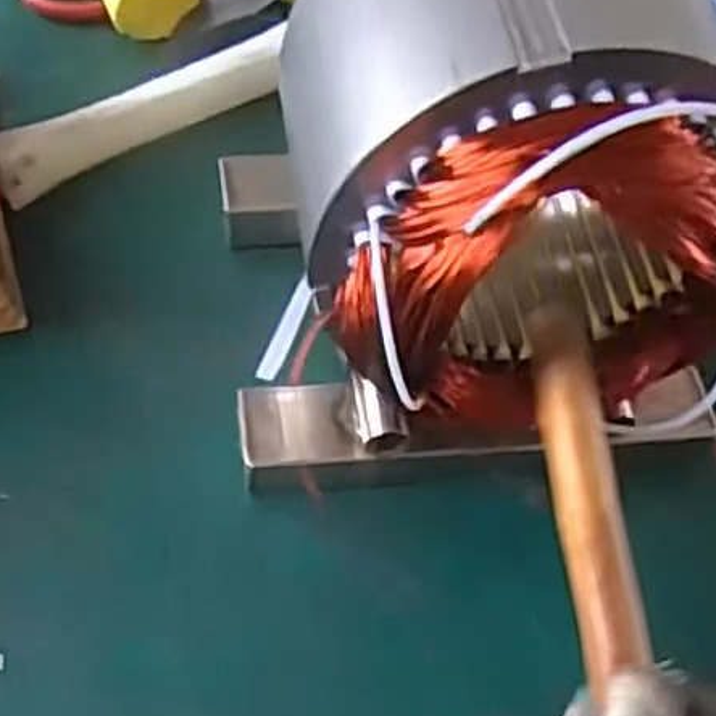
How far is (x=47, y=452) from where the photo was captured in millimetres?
413

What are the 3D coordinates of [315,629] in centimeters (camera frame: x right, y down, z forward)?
(-1.7, 10.6, 37.5)

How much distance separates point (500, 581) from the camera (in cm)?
38.9

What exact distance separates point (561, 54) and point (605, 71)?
0.020 meters

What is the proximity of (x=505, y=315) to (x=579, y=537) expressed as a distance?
10.1 centimetres

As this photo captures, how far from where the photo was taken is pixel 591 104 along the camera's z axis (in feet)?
0.983

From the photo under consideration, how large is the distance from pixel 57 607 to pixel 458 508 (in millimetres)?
164

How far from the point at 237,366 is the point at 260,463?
0.071 meters

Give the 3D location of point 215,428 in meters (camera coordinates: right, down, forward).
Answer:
(-0.062, 0.031, 0.426)

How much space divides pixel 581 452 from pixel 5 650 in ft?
0.730

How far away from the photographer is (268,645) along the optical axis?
36.9 centimetres

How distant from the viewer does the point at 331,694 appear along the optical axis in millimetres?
365

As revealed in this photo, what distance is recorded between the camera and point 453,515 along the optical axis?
398 mm

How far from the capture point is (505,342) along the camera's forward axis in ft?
1.284

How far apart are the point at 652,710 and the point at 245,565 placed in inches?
6.51

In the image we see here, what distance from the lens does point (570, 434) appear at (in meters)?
0.340

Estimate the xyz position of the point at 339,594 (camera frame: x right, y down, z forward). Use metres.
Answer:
(-0.007, 0.094, 0.384)

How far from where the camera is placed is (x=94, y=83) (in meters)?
0.579
